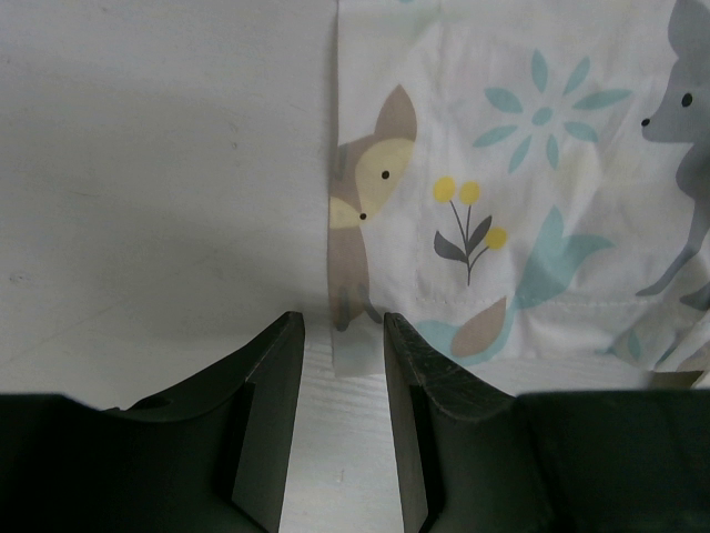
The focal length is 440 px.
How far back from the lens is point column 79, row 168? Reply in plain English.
12.9 cm from the camera.
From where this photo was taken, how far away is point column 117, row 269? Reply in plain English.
Roughly 13.9 cm from the viewpoint.
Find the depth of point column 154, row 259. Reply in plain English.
13.9 cm, roughly.
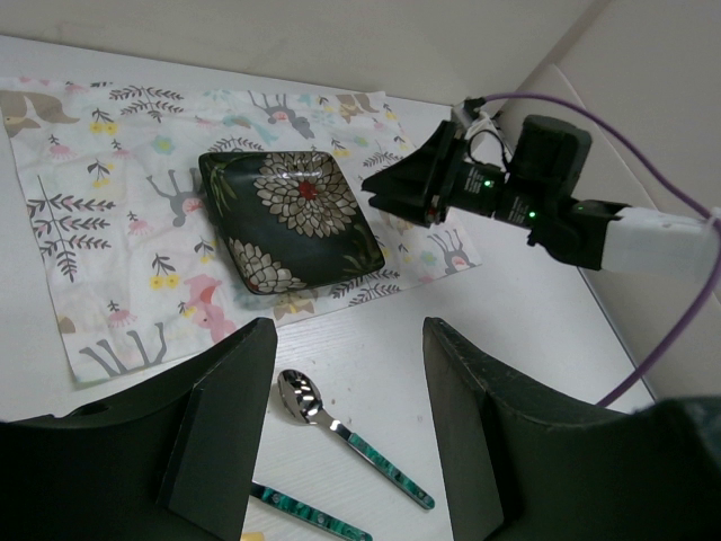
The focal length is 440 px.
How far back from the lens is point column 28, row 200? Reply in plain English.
41.4 cm from the camera.
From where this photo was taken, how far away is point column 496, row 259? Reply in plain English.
Roughly 71.5 cm from the viewpoint.
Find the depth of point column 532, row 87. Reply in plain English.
91.6 cm, roughly.
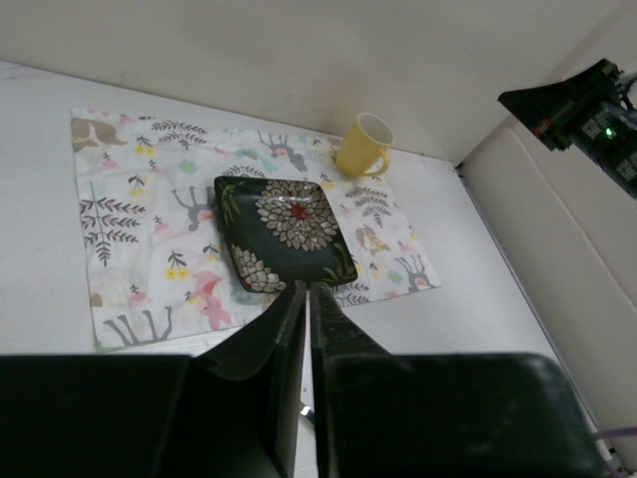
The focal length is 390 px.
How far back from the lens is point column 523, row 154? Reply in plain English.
90.9 cm from the camera.
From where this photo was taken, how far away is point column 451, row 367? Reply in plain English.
Roughly 3.3 cm from the viewpoint.
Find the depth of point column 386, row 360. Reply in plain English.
3.4 cm, roughly.
